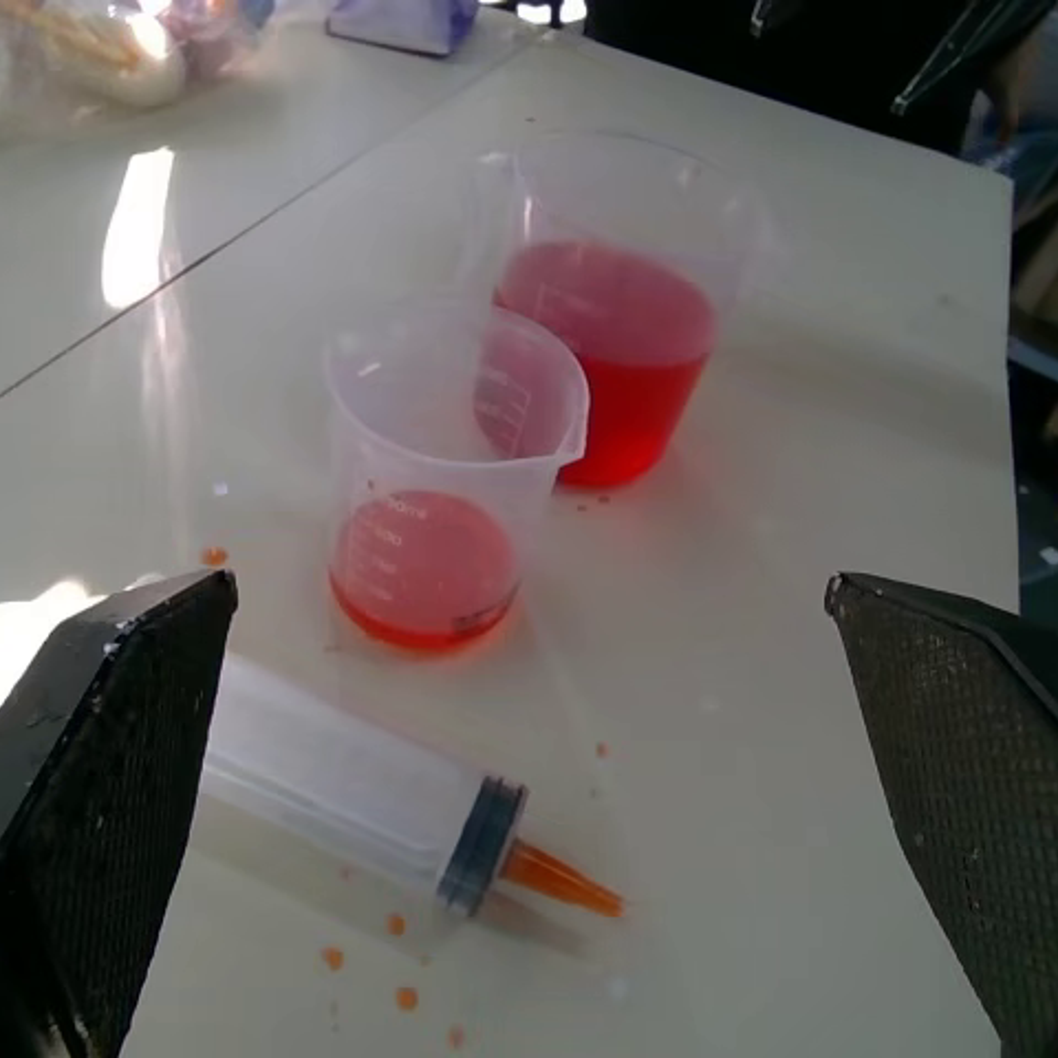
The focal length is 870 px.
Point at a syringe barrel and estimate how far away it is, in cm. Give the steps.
Position in the image: (378, 799)
Opposite edges: (324, 848), (380, 725)
Span in pixels = sqrt((380 - 324)^2 + (848 - 725)^2) = 135 px
Physical span: about 3.4 cm
Distance = focal length * physical span / span in pixels = 870 * 3.4 / 135 = 21.9 cm
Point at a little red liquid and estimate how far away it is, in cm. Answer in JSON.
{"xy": [638, 358], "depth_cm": 30.9}
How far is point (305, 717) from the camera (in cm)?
23.6
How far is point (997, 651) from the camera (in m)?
0.073
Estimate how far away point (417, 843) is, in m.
0.213
